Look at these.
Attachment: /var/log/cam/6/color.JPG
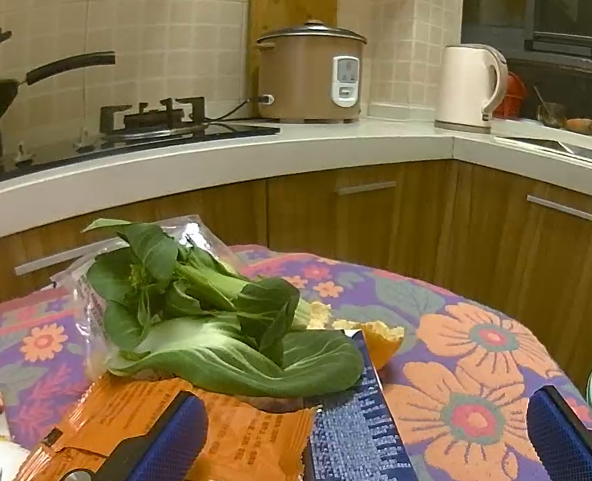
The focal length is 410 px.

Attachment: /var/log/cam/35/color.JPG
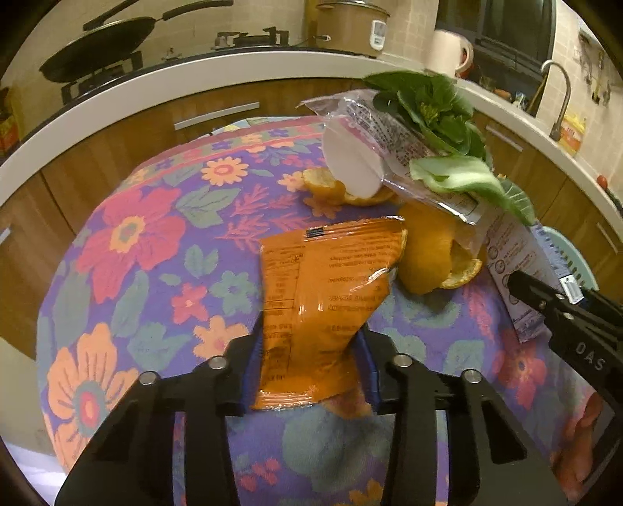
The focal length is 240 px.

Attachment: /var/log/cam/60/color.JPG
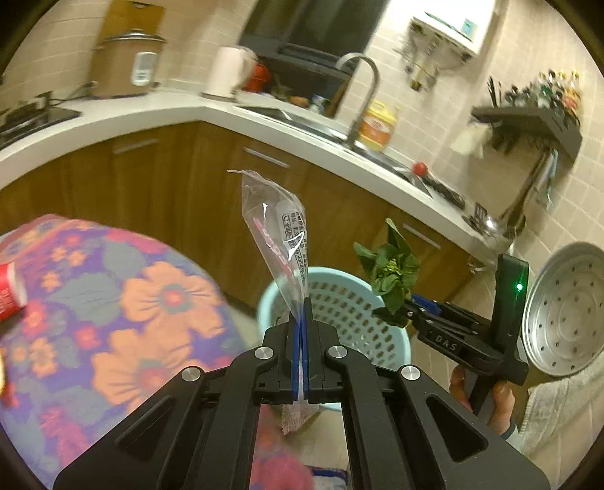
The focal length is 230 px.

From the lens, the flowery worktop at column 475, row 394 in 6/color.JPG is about 23.0 centimeters away.
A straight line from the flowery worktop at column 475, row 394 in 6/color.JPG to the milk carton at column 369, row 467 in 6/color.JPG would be 13.5 centimeters long.
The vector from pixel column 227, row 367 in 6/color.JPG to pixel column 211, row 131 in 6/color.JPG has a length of 58.8 centimeters.
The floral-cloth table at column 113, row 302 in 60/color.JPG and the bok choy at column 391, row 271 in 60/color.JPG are 28.8 centimeters apart.
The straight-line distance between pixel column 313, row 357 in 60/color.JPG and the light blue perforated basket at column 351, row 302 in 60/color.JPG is 40.2 centimeters.
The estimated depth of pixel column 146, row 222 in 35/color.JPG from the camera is 17.4 centimeters.
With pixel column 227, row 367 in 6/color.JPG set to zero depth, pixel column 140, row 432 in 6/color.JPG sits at -3.1 centimeters.
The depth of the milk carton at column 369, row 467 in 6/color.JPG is 13.0 centimeters.
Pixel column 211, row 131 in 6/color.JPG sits 68.1 centimeters from the camera.
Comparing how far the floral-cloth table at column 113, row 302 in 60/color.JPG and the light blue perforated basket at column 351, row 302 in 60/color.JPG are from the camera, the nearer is the floral-cloth table.
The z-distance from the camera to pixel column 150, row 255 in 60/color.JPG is 24.1 centimeters.
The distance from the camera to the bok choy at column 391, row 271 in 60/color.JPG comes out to 21.6 centimeters.
